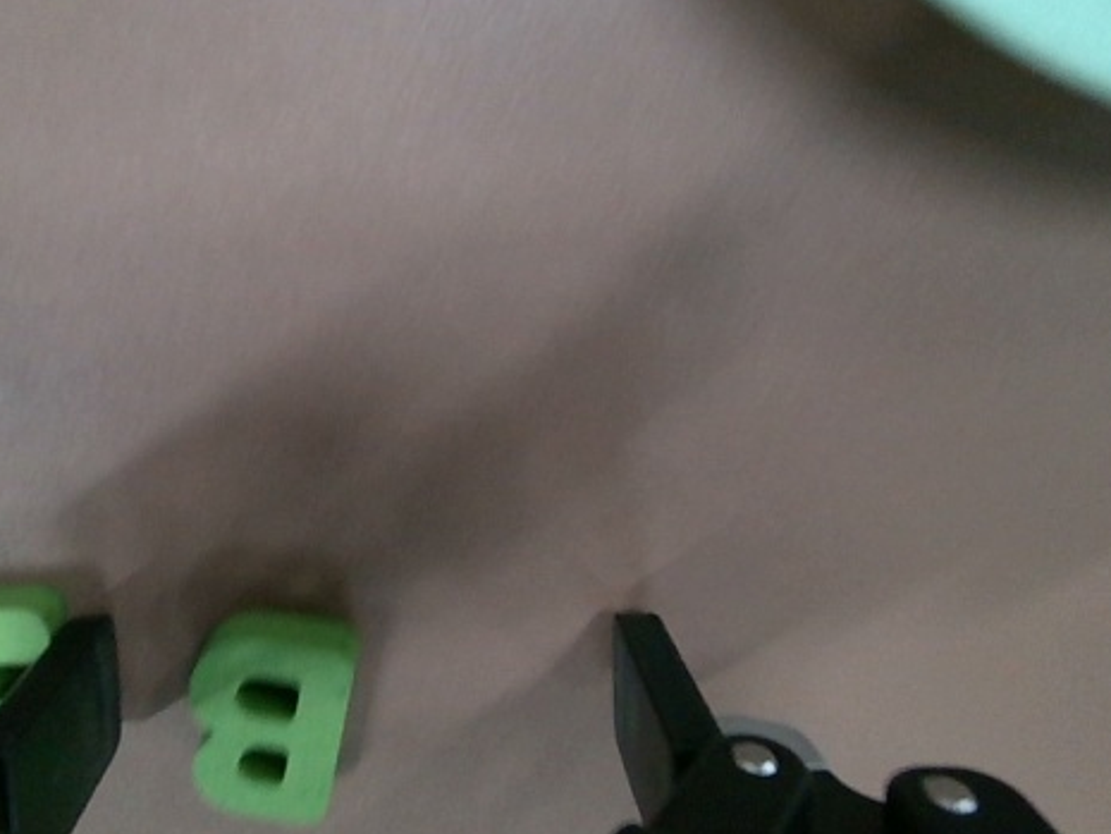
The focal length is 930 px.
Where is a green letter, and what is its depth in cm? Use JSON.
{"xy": [268, 691], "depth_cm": 14.9}
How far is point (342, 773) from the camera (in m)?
0.154
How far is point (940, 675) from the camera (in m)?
0.153
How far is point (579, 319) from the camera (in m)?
0.140
